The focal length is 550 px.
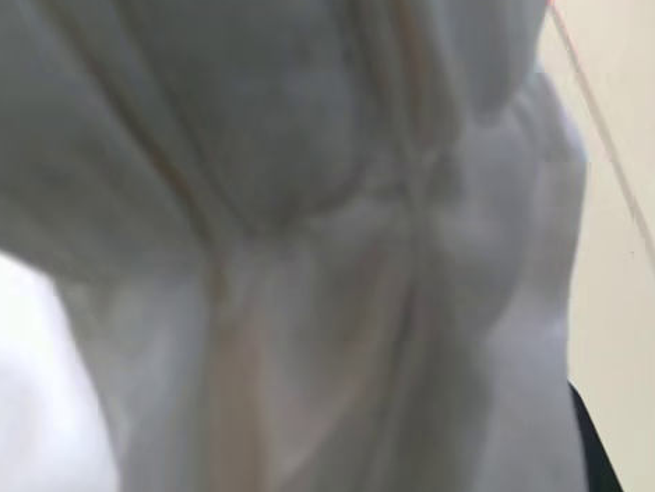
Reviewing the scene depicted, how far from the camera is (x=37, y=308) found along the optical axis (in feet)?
0.447

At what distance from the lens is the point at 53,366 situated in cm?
13.3

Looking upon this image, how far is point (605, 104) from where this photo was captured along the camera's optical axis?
233 millimetres

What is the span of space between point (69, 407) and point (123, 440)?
1.7 centimetres

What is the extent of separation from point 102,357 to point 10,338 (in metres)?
0.022

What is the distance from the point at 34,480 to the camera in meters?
0.128

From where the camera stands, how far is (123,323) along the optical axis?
14.6cm

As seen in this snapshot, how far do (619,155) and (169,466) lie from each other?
212mm

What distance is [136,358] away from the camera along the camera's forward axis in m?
0.146

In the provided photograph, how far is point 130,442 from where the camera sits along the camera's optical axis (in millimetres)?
142

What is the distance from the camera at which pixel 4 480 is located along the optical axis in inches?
4.94

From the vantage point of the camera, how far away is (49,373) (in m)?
0.132

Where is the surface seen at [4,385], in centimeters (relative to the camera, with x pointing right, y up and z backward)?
(-7.2, -3.1, -12.8)

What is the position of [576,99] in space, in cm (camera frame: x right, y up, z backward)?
(10.5, 6.2, -22.5)

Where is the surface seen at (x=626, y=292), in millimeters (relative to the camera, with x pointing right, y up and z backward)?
(124, -19, -221)
